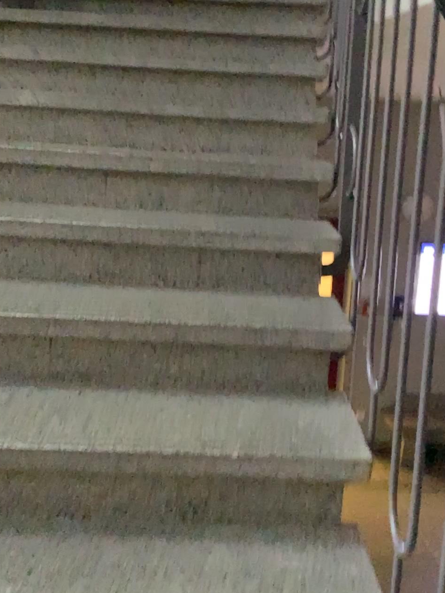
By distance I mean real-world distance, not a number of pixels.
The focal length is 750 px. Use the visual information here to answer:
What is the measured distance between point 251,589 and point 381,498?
12.9 inches

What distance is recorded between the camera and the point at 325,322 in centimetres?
175

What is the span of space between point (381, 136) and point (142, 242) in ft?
2.18

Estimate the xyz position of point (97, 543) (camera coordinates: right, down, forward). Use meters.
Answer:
(-0.22, 0.43, 1.33)

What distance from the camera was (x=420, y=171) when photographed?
3.71 ft

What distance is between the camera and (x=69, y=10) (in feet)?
9.90

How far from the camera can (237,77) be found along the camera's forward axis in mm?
2661

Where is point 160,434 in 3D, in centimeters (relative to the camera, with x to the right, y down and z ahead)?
(-12, 27, 144)

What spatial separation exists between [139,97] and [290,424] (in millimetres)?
1438

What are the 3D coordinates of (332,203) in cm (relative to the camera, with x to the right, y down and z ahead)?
(28, -23, 186)

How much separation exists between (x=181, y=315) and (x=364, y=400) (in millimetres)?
467

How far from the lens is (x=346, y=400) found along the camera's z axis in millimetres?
1628

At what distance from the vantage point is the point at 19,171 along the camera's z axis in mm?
2224

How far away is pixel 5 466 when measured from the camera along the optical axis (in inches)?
54.9

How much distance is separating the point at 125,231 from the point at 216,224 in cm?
23

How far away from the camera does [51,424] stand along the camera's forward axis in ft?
4.73

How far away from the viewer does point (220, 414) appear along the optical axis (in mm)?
1524

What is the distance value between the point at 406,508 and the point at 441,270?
0.38 meters
